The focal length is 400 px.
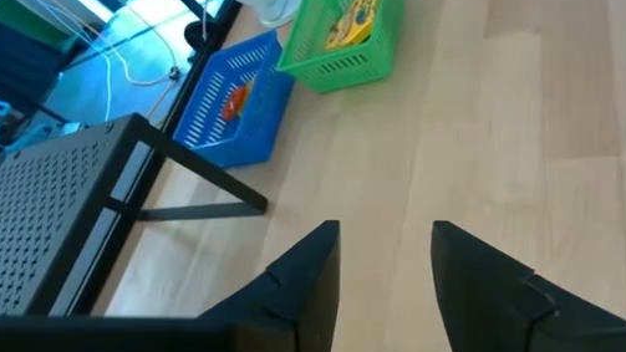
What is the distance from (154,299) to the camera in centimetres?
43.4

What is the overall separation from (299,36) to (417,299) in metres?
0.30

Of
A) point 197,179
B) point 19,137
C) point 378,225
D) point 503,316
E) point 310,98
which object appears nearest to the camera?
point 503,316

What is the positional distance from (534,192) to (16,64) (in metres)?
4.32

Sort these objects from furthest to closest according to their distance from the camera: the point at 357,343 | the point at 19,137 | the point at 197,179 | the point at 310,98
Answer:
the point at 19,137
the point at 197,179
the point at 310,98
the point at 357,343

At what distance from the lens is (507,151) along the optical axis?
0.28m

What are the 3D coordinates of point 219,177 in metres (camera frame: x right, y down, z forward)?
(-0.079, 0.001, 0.356)

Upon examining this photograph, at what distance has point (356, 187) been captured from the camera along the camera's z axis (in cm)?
34.9

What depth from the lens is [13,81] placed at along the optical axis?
347.3 centimetres

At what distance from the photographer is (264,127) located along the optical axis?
1.424ft

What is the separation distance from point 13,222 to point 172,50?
10.532ft

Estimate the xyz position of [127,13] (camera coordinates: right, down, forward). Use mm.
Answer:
(-1911, -1693, 4298)

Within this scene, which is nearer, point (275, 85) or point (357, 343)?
point (357, 343)

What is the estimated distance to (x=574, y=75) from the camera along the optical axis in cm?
27.8

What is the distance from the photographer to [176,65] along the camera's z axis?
3.04 meters

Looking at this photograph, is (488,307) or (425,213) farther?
(425,213)

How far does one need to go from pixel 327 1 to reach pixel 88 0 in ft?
15.19

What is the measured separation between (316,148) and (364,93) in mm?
74

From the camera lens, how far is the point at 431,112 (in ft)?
1.12

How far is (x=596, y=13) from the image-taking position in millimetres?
292

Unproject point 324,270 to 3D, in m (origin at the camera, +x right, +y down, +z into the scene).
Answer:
(0.002, 0.018, 0.077)

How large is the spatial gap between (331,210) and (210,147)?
0.482 ft
